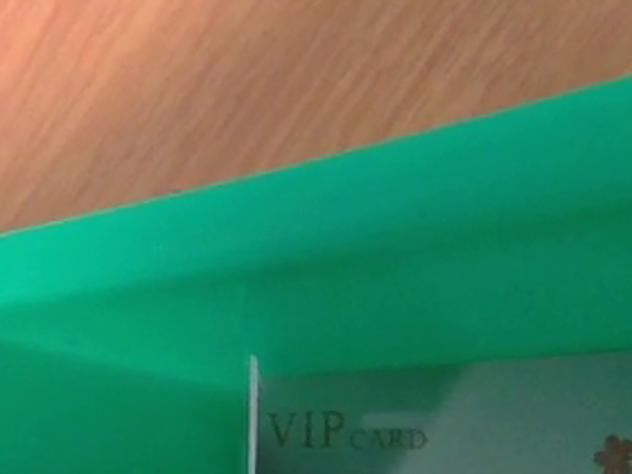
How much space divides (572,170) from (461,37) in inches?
4.18

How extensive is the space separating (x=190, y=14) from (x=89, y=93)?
36 millimetres

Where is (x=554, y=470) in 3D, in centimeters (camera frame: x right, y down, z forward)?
(3.6, 3.6, 13.9)

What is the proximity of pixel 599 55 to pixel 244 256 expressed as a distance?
9.5 centimetres

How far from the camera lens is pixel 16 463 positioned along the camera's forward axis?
123mm

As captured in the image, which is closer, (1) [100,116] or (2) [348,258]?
(2) [348,258]

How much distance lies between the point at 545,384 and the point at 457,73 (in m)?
0.07

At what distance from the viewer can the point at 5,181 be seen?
0.802 feet

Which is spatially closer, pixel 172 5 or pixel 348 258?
pixel 348 258

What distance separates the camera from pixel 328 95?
192 millimetres

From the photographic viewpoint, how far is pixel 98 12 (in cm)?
24.1

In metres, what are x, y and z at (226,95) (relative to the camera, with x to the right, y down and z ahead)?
(-0.021, -0.032, 0.208)

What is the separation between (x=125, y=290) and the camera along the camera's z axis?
103 millimetres

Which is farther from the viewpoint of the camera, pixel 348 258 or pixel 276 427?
pixel 276 427

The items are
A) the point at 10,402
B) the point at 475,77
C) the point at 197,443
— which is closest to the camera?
the point at 10,402

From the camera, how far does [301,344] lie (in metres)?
0.13

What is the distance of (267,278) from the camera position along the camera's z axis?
0.10m

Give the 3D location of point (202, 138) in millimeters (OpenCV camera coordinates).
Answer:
(-27, -23, 208)

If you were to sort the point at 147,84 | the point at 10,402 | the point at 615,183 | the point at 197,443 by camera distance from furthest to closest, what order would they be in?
the point at 147,84 → the point at 197,443 → the point at 10,402 → the point at 615,183

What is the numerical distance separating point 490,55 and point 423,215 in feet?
0.32

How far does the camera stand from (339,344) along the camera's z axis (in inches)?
5.31

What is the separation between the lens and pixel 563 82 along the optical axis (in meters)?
0.17

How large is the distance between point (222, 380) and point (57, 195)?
10.0 cm
